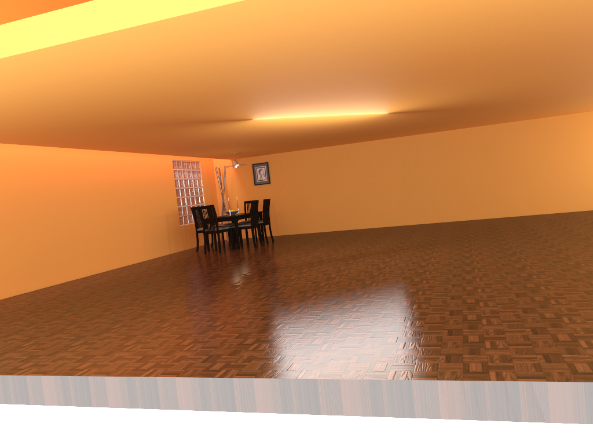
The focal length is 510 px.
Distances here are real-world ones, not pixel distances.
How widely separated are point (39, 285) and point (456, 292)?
510 cm

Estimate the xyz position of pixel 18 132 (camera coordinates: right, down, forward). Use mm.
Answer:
(-2691, -871, 4966)

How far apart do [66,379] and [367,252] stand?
14.4 ft

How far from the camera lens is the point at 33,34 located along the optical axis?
263cm

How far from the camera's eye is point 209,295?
4684 mm

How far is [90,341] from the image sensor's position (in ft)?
11.3

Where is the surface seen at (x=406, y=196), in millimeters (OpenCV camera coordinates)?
(2133, -512, 9981)

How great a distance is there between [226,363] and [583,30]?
312 cm

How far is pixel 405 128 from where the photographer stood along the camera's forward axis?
27.6 feet

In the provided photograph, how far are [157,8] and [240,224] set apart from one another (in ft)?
21.6

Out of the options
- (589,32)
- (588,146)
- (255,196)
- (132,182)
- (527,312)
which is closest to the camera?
(527,312)

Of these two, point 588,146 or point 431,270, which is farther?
point 588,146

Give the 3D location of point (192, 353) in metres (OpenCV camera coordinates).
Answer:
(-0.59, 0.75, 2.92)

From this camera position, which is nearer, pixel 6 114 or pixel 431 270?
pixel 6 114

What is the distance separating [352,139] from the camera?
9.35 metres

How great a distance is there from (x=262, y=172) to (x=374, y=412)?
8848 mm

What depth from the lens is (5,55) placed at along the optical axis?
2.70 meters

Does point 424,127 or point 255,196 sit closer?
point 424,127

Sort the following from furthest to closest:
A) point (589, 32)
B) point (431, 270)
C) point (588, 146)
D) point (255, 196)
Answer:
point (255, 196) > point (588, 146) > point (431, 270) > point (589, 32)

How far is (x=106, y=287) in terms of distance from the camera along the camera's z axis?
19.4 ft

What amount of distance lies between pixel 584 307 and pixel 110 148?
5903mm

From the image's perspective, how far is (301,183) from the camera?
1060 cm

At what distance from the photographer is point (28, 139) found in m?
5.49
